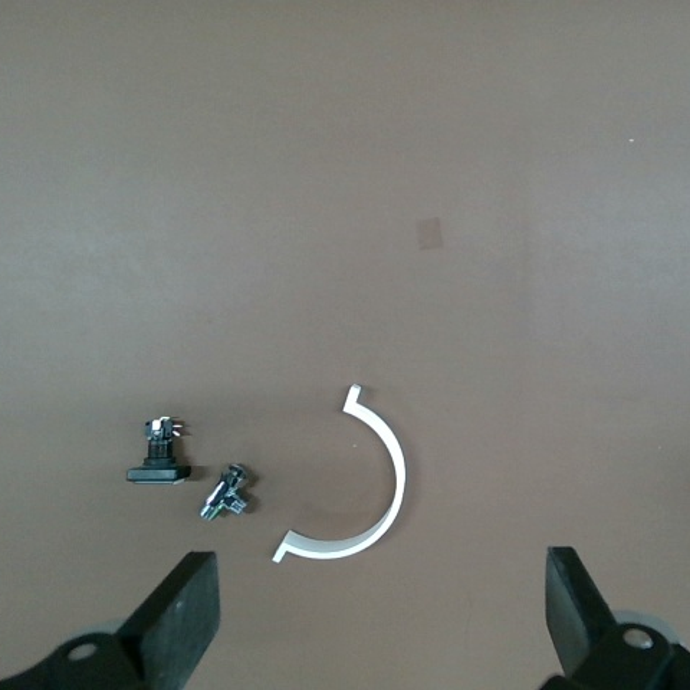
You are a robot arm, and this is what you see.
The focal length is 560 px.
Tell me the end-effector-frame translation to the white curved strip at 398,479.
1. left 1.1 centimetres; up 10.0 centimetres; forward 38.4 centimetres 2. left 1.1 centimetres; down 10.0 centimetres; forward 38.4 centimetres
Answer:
2
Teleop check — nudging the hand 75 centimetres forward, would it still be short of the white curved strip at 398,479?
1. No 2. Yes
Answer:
1
